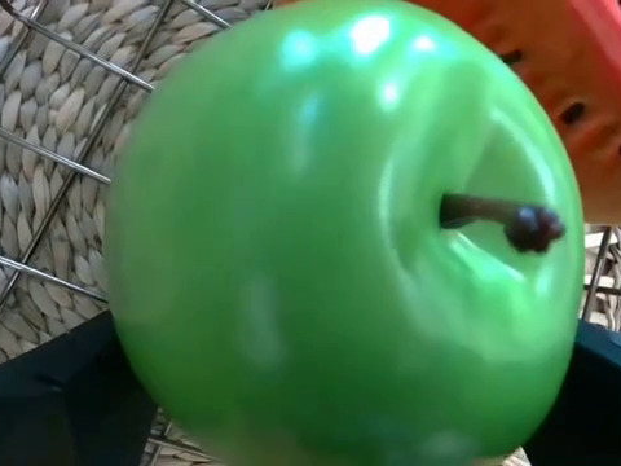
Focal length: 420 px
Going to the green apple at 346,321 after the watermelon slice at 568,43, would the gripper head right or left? Left.
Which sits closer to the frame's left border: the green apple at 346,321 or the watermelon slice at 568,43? The green apple.
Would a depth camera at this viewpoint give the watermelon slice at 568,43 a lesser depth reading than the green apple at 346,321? No.
